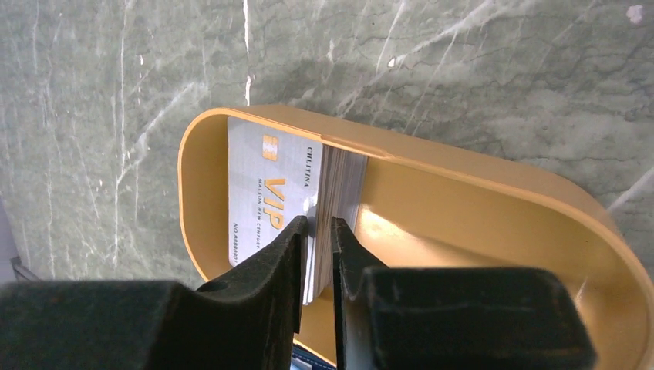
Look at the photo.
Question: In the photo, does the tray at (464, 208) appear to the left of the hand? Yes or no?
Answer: no

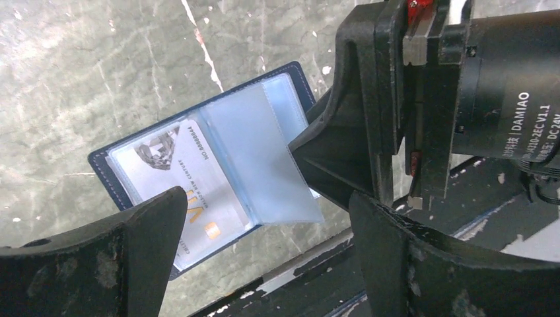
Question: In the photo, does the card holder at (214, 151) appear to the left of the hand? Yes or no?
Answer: yes

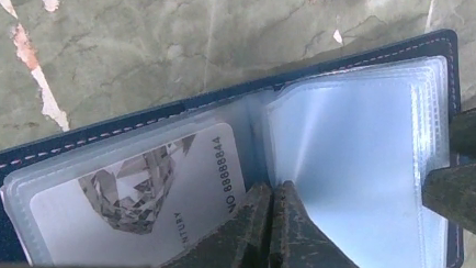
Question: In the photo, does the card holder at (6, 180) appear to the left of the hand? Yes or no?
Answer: yes

